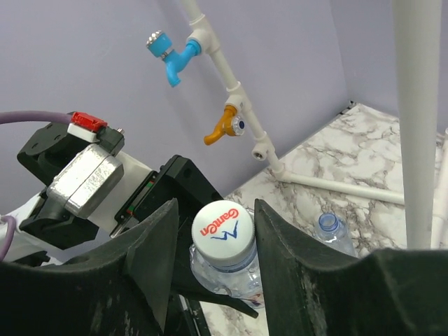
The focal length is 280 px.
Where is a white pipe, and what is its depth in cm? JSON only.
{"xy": [417, 17], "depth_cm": 15.7}
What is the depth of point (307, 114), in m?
0.862
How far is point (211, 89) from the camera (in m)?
0.695
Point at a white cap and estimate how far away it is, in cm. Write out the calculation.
Pixel: (222, 227)
Edges: (209, 203), (238, 261)
Size in pixels = √((238 - 209)² + (261 - 203)²) = 65 px
Real size ≈ 3.3 cm
Distance from the camera = focal length · real size / size in pixels = 280 · 3.3 / 65 = 14.2 cm
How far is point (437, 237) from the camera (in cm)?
50.2
